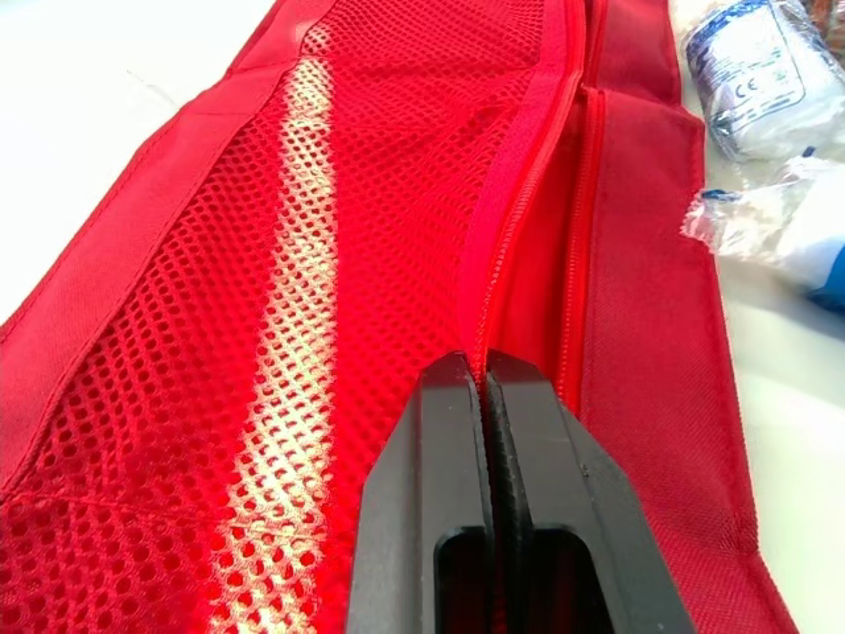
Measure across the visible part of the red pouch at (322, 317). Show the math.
Real size: about 17.7 cm
Endpoints: (13, 317), (721, 317)
Apparent size = 721 - 13 = 708 px
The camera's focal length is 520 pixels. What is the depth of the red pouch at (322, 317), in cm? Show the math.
Distance = focal length * real size / apparent size = 520 * 17.7 / 708 = 13.0 cm
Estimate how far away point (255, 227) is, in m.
0.138
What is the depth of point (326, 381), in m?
0.111
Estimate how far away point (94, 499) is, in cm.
9.7
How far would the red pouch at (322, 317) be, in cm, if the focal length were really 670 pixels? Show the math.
Distance = focal length * real size / apparent size = 670 * 17.7 / 708 = 16.8 cm
